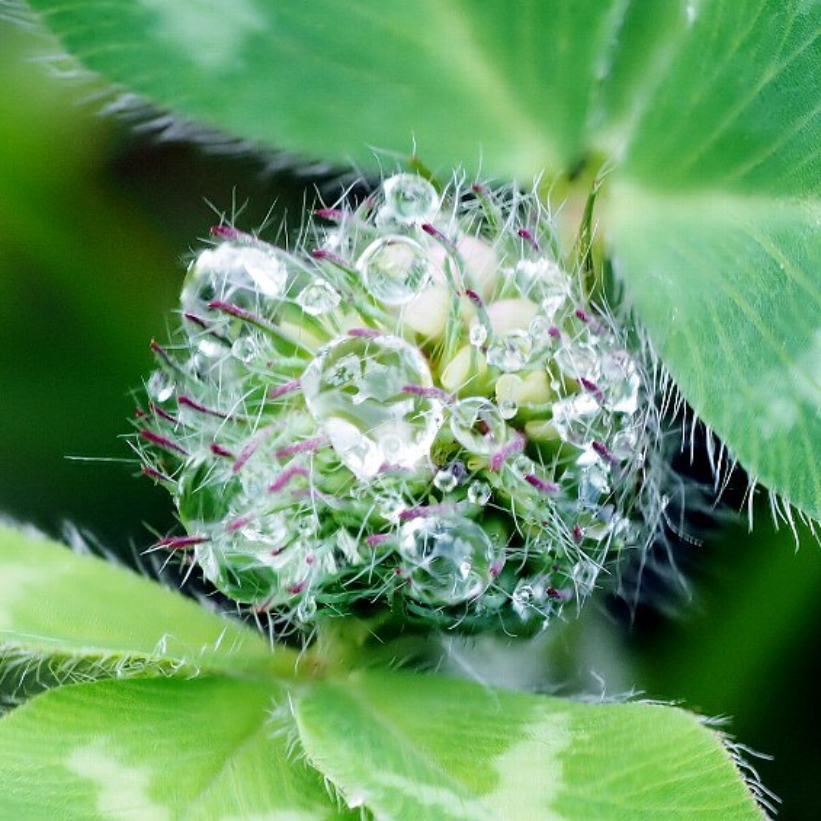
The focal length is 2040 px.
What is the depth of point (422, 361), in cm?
6.0
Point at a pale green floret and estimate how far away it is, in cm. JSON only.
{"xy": [400, 419], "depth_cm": 5.9}
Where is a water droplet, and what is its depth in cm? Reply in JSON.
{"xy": [374, 403], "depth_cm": 5.9}
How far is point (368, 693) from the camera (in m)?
0.062
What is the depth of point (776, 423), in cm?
6.1
